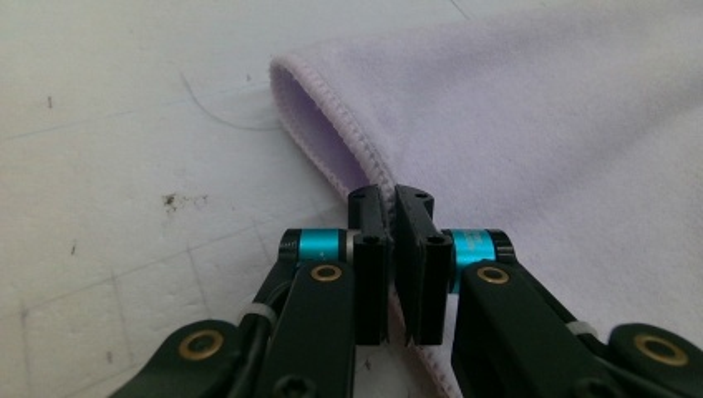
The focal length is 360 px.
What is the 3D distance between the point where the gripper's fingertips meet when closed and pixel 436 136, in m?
0.043

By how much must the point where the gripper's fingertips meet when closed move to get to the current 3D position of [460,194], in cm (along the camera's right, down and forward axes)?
(2.6, -0.9, 0.4)

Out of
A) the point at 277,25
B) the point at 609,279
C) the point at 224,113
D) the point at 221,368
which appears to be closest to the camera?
the point at 221,368

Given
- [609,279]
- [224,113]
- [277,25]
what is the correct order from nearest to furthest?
[609,279], [224,113], [277,25]

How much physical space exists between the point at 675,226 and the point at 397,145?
0.109m

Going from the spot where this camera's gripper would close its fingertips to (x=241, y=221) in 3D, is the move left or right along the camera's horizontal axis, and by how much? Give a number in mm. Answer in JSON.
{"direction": "left", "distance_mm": 44}

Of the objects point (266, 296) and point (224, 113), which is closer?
point (266, 296)

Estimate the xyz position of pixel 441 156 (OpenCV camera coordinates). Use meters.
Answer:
(0.032, -0.015, 0.127)

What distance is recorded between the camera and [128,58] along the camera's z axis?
5.36 inches

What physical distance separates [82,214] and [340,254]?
7.9cm

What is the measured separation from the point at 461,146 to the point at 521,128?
0.112 ft

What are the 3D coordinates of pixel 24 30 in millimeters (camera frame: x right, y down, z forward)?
(-122, -63, 134)

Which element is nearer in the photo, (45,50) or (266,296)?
(266,296)

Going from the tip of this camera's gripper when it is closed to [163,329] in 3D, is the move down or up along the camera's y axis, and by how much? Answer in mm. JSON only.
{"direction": "down", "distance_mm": 26}

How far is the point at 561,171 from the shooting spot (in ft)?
0.446

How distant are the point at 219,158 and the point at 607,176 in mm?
149

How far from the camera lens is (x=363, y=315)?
80 millimetres

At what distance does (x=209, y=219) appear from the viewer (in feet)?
0.359

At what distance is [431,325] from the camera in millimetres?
79

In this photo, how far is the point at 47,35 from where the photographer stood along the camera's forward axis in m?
0.135

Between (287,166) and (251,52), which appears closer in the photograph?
(287,166)

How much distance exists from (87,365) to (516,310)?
3.81 inches

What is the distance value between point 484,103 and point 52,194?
157 millimetres

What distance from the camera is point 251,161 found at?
12.2cm

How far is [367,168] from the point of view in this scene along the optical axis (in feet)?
0.325

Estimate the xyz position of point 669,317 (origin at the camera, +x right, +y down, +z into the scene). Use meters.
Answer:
(0.092, 0.034, 0.103)

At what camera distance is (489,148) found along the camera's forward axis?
136 mm
